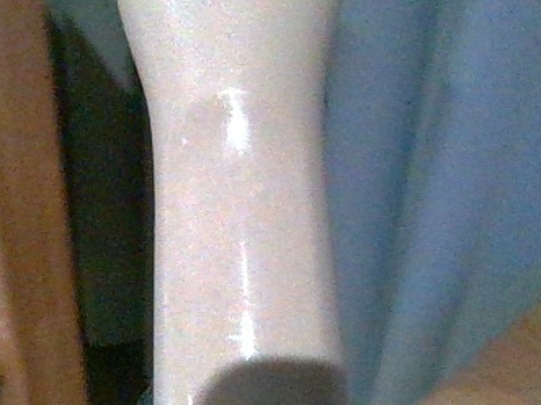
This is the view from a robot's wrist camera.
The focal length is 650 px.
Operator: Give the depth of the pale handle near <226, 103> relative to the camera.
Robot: Its depth is about 8.1 cm.
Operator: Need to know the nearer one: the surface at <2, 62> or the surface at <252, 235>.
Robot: Pretty sure it's the surface at <252, 235>.
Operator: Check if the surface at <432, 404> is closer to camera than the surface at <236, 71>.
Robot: No
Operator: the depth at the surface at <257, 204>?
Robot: 7.6 cm.
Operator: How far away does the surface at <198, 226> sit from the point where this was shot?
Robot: Roughly 7.5 cm.
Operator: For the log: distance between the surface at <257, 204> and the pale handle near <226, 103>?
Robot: I'd say 1.4 cm.
